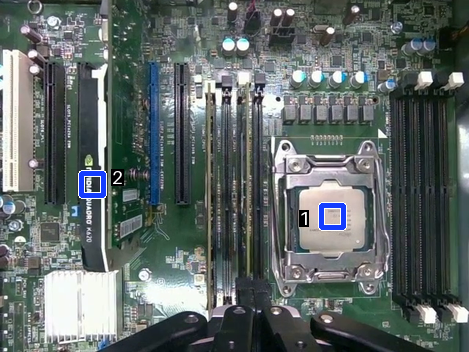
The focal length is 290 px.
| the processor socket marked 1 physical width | 4 centimeters |
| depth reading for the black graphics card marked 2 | 12 centimeters |
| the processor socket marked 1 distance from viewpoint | 19 centimeters |
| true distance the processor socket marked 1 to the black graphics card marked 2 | 14 centimeters |
